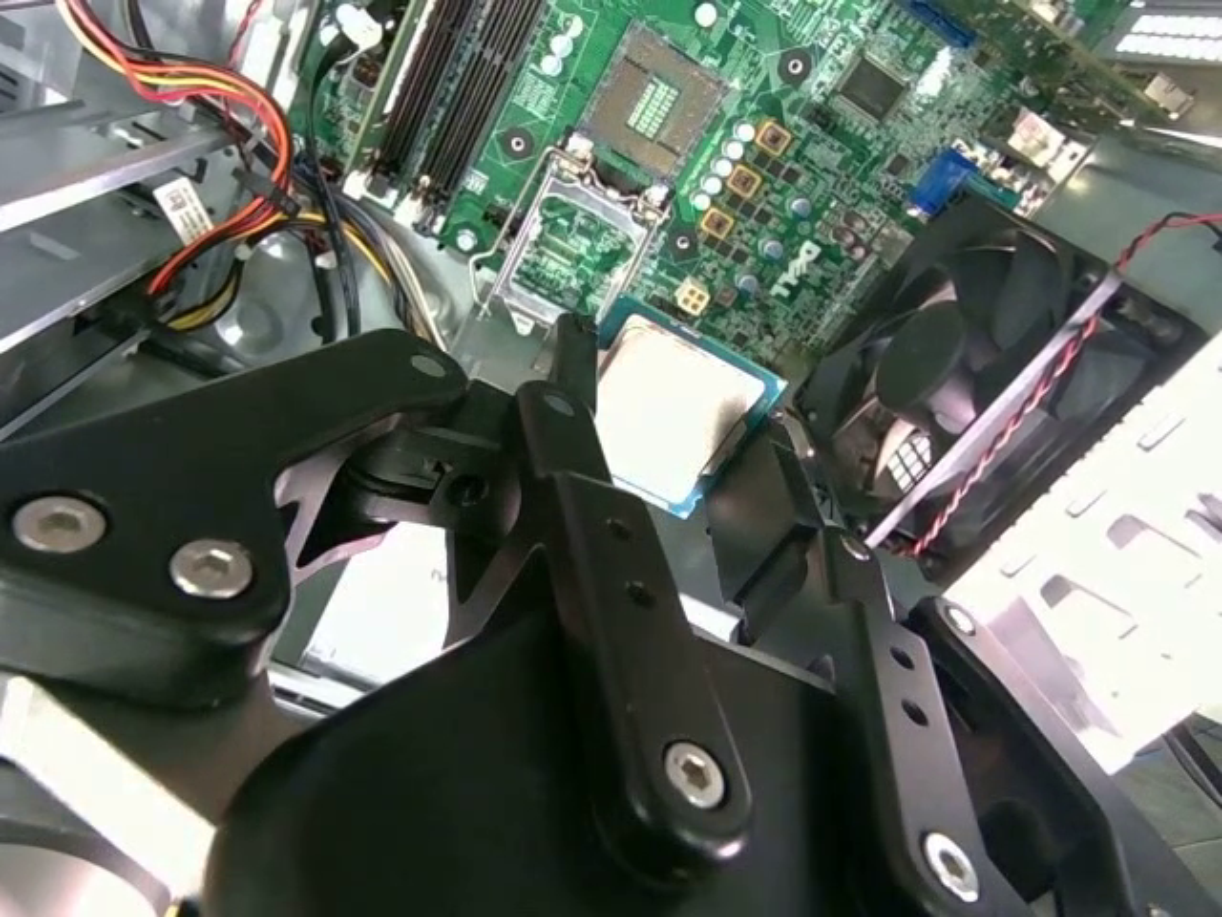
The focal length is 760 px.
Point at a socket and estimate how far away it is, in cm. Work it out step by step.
Position in the image: (652, 107)
Edge pixels: (604, 72), (705, 133)
Size in the image = √((705 - 604)² + (133 - 72)²) = 118 px
Real size ≈ 4.3 cm
Distance = focal length · real size / size in the image = 760 · 4.3 / 118 = 27.7 cm
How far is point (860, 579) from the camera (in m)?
0.114
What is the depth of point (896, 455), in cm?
22.4
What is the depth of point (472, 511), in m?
0.113
